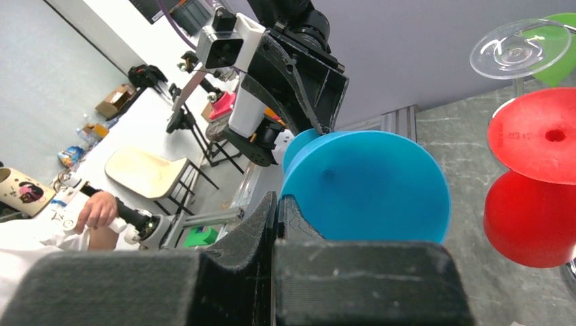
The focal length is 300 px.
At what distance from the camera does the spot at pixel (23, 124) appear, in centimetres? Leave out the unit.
222.5
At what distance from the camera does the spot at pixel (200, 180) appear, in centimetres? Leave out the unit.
294.9
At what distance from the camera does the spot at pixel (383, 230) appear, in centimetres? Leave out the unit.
16.1
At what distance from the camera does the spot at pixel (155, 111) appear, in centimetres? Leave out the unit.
293.2
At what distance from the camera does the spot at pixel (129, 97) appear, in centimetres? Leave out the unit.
286.0
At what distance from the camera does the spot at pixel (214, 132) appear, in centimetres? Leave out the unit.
182.3
